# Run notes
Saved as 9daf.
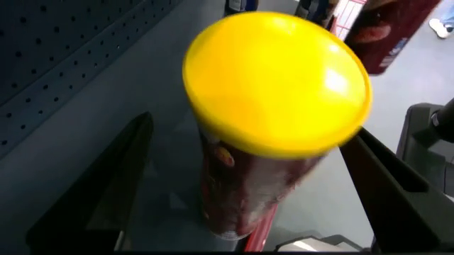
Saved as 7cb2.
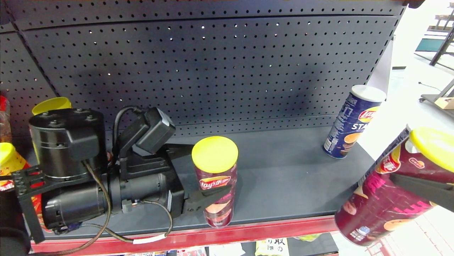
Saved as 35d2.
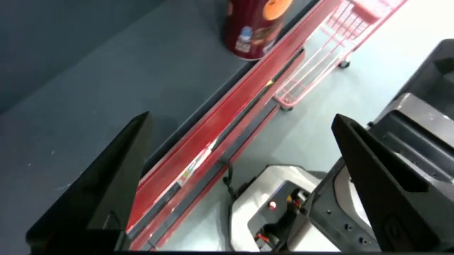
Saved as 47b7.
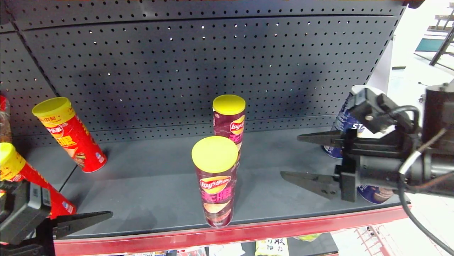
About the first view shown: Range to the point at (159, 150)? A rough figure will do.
The camera is 30 centimetres from the point at (159, 150).
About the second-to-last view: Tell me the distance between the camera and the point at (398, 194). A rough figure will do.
I'd estimate 8 centimetres.
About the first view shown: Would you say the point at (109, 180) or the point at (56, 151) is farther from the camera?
Farther: the point at (56, 151)
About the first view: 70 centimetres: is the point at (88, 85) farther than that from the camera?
no
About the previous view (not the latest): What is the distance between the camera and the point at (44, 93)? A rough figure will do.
Somewhere near 25 centimetres.
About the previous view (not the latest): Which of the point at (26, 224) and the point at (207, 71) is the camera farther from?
The point at (207, 71) is the farther one.
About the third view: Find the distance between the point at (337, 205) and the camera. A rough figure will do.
Around 36 centimetres.
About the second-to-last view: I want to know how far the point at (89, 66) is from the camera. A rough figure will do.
26 centimetres or so.
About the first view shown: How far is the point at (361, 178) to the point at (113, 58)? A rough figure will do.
Close to 40 centimetres.
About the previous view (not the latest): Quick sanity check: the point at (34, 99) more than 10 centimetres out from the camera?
yes
